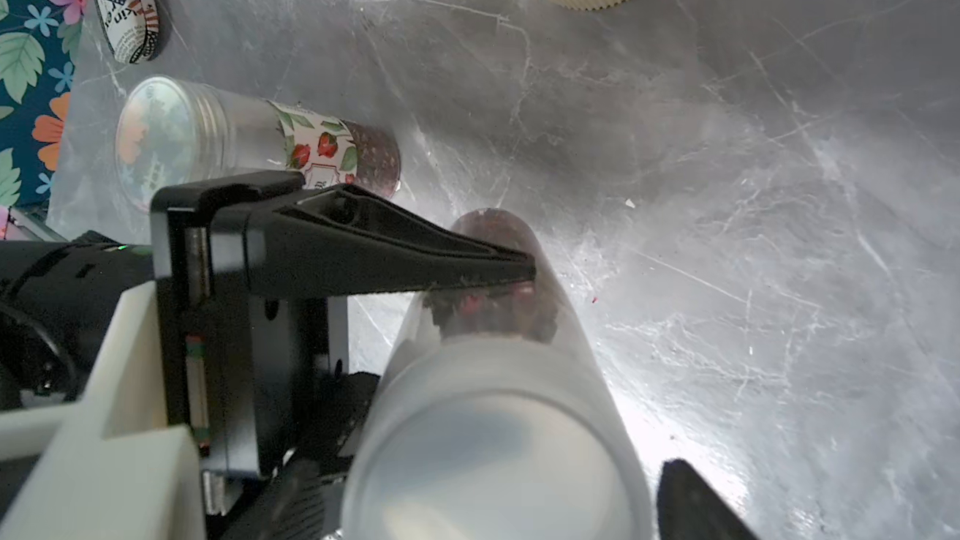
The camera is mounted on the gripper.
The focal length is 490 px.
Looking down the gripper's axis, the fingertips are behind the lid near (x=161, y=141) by 166 mm.
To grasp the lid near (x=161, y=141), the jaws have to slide left.
